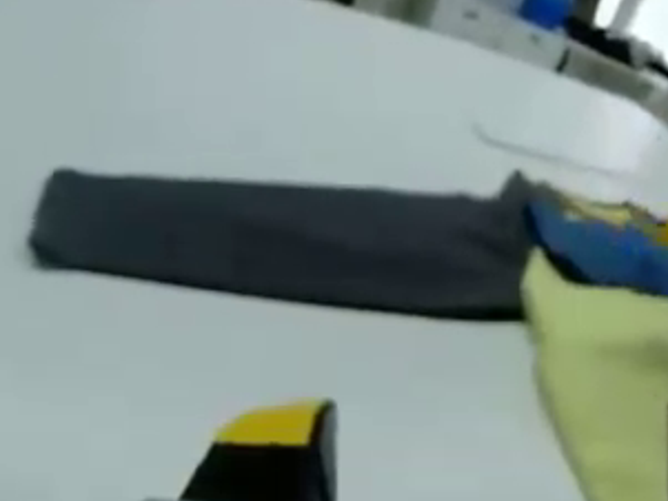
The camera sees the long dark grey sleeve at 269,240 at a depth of 11.2 inches.
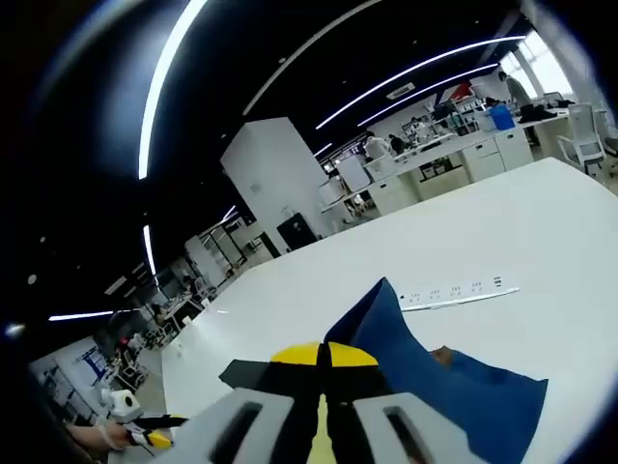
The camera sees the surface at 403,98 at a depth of 170.3 inches.
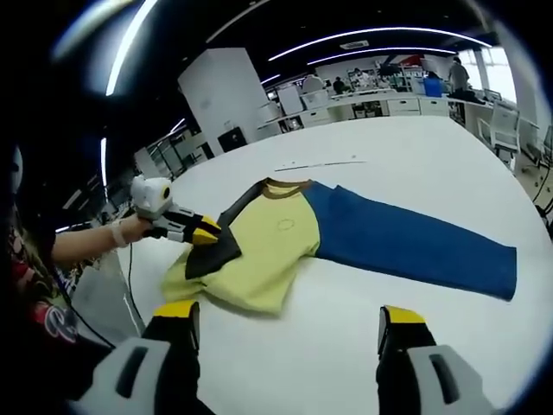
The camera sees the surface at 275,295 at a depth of 8.1 inches.
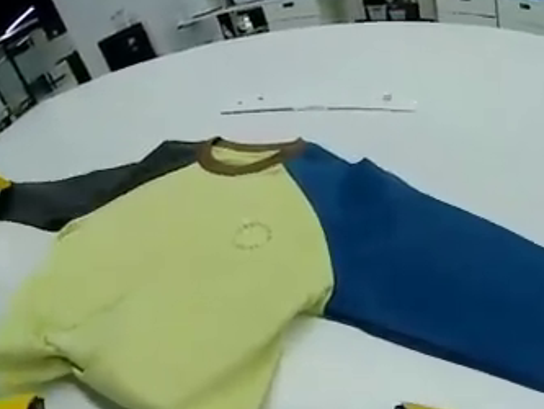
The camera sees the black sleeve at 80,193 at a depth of 17.6 inches.
